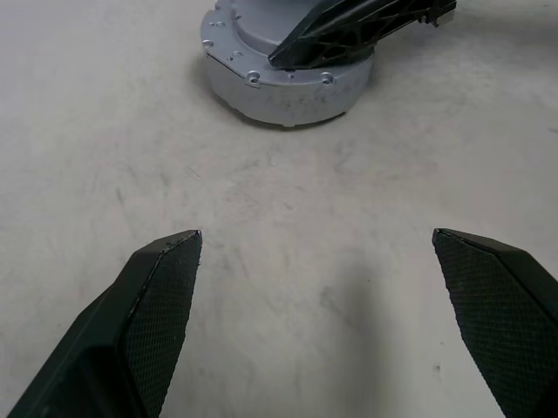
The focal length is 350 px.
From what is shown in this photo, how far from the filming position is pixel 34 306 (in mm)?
102

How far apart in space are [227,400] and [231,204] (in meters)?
0.064

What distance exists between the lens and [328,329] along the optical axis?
9.9 centimetres

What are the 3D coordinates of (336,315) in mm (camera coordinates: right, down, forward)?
(17, 31, 100)

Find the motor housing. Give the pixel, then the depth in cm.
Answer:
[288, 97], 12.9 cm

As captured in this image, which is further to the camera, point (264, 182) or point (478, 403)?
point (264, 182)

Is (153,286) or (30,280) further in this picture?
(30,280)

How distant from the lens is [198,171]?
5.24 inches

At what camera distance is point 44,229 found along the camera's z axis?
0.387ft

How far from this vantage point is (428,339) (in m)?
0.088

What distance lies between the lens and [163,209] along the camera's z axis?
12.4 centimetres

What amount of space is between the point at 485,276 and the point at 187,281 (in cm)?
6.8

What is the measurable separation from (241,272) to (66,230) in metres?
0.063

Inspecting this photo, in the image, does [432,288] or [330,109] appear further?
[330,109]

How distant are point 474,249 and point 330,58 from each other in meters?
0.085

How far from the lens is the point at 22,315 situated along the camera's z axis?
0.328 feet

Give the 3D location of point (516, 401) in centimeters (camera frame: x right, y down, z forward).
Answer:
(4.4, 3.5, 6.3)

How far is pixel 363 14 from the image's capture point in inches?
4.48
